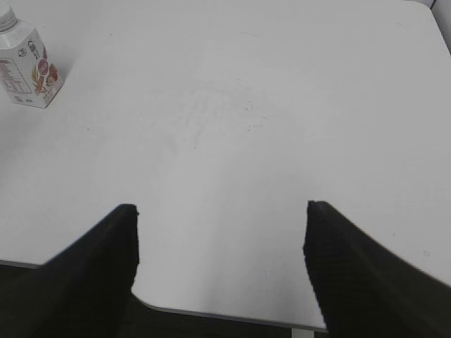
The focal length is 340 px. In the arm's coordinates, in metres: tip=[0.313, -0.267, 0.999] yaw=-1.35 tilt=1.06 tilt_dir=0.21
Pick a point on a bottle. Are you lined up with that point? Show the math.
Bottle: at (28, 69)
Spot straight below the gripper: (214, 336)
Offset right in the picture ≈ -0.216 m
Offset up in the picture ≈ 0.274 m
Picture right, in the arm's axes = (cos(yaw), sin(yaw)) = (cos(-1.35), sin(-1.35)) = (0.219, -0.976)
Picture up, in the arm's axes = (-sin(yaw), cos(yaw)) = (0.976, 0.219)
Move = offset right × picture right + offset up × picture up = -0.216 × (0.219, -0.976) + 0.274 × (0.976, 0.219) = (0.220, 0.271) m
Target = tip + move = (0.313, -0.267) + (0.220, 0.271) = (0.533, 0.004) m
Distance to move = √(0.220² + 0.271²) = 0.349 m
Lined up (within 0.02 m)? 0.349 ≥ 0.02, so no
